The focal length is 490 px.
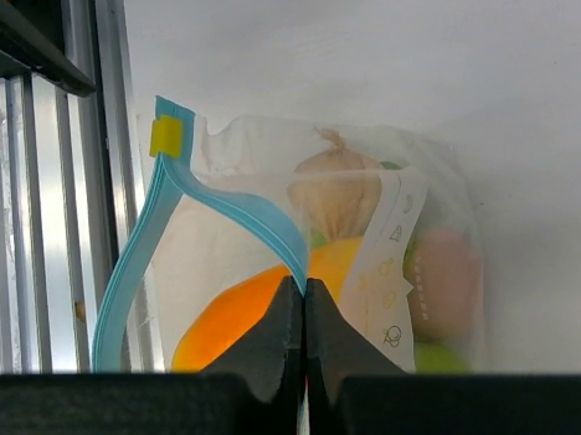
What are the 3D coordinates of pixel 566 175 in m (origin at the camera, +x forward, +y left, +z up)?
(0.271, -0.158, 0.024)

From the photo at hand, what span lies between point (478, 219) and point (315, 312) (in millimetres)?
199

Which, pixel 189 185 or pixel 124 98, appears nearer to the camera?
pixel 189 185

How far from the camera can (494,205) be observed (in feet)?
0.92

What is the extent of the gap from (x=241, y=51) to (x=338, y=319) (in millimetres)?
270

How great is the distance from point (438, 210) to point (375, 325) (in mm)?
106

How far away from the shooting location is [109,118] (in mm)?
356

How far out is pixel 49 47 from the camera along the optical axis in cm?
15.5

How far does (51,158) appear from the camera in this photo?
14.24 inches

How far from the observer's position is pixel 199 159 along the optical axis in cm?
32.9

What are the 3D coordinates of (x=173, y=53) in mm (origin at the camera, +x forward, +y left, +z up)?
(350, 83, 116)

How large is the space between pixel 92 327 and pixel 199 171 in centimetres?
12.8

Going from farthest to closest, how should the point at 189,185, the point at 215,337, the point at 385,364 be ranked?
the point at 215,337 → the point at 189,185 → the point at 385,364

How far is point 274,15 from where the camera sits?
1.094 ft

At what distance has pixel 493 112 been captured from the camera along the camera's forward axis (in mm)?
287

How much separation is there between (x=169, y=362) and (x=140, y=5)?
0.26m

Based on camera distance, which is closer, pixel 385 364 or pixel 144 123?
pixel 385 364

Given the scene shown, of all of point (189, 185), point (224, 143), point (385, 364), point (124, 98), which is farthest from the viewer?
point (124, 98)

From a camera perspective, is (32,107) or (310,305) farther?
(32,107)

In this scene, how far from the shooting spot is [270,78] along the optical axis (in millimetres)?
327

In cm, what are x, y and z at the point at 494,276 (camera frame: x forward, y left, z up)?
(27.3, -11.7, -3.4)

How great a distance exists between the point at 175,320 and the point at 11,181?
16.9cm

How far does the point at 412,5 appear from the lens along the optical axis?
310 mm
